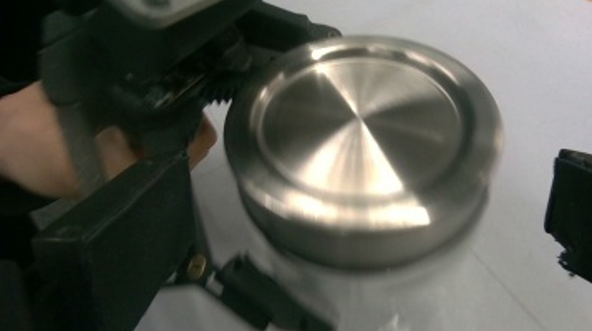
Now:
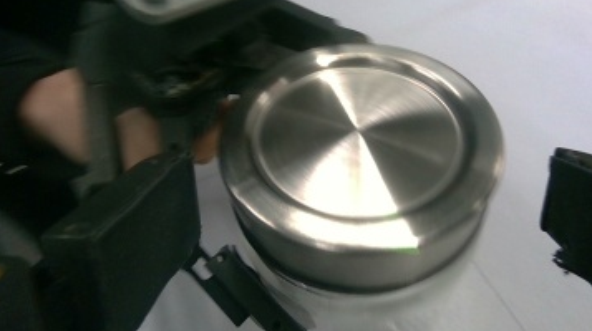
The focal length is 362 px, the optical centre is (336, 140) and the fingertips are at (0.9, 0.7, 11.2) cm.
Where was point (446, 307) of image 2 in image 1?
[454, 292]
